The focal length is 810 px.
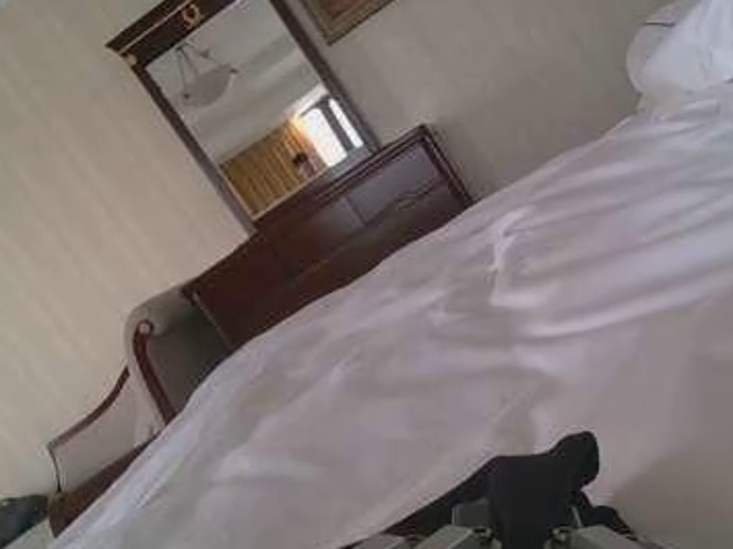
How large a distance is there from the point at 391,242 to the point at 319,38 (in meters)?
0.989

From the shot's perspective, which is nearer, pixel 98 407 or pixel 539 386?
pixel 539 386

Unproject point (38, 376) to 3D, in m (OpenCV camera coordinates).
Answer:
(-1.523, 0.488, 3.981)

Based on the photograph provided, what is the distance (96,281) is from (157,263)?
306 millimetres

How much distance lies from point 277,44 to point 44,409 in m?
2.029

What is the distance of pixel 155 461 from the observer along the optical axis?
1036mm

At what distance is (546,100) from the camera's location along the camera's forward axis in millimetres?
3452

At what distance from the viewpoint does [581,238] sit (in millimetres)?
648

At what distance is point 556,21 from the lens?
339.9 cm

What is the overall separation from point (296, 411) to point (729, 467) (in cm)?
52.1

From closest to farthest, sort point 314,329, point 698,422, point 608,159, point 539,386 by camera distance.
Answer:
point 698,422, point 539,386, point 608,159, point 314,329

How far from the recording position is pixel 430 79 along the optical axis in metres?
3.512

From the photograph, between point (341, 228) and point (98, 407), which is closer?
point (341, 228)

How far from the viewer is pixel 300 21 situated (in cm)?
354.3

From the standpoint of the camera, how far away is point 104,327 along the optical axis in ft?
12.783

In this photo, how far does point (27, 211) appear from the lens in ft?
12.667

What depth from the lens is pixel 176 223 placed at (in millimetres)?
3770

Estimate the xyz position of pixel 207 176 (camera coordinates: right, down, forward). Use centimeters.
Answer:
(-67.5, -41.8, 366.0)

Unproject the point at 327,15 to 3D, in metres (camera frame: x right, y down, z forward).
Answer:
(-0.152, -1.083, 3.524)

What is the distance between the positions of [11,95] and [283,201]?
1.263 metres

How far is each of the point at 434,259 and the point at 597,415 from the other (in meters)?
0.772

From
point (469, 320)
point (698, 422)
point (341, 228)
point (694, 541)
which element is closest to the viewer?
point (694, 541)

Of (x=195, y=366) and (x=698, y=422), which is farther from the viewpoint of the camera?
(x=195, y=366)
